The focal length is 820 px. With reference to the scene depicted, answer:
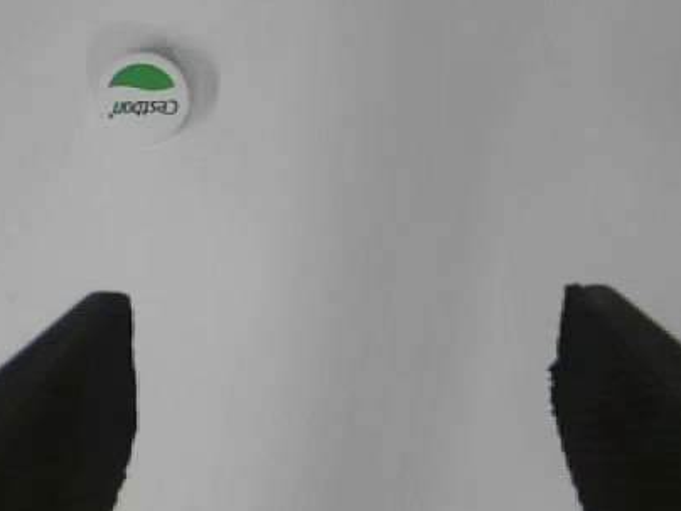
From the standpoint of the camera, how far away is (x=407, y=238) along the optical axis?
0.31 metres

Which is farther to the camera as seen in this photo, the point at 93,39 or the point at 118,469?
the point at 93,39

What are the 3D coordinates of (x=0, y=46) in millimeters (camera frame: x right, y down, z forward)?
(-115, -71, 278)

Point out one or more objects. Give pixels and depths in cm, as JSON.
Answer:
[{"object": "cap", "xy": [140, 96], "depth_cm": 27.8}]

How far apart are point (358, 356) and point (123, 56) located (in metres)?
0.14

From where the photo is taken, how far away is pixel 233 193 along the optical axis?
11.70 inches

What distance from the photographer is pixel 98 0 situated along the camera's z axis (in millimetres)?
278

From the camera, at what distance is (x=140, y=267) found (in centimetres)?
30.0

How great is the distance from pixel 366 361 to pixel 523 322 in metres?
0.06

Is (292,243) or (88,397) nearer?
(88,397)

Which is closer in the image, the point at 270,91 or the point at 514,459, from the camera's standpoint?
the point at 270,91

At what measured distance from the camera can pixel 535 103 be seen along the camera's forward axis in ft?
0.98

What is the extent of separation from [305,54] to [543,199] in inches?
4.09

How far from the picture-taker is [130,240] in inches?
11.71

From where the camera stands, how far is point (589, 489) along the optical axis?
11.3cm

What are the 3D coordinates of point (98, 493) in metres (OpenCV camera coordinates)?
(-0.030, 0.029, 0.108)

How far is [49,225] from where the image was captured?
0.29m

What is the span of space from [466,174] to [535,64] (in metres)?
0.05
